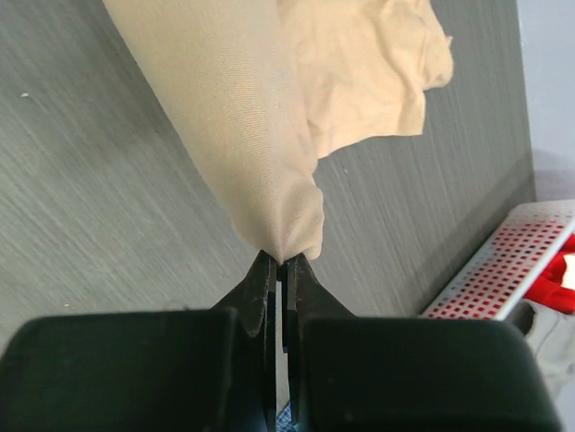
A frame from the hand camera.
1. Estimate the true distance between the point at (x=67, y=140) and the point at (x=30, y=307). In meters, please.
roughly 0.119 meters
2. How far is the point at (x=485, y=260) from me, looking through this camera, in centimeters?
roughly 48.8 centimeters
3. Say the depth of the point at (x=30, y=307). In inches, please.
roughly 9.9 inches
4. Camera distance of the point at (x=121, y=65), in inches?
roughly 9.7 inches
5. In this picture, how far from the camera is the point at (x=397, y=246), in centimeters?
roughly 43.6 centimeters
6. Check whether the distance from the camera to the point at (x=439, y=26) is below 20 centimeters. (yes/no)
no
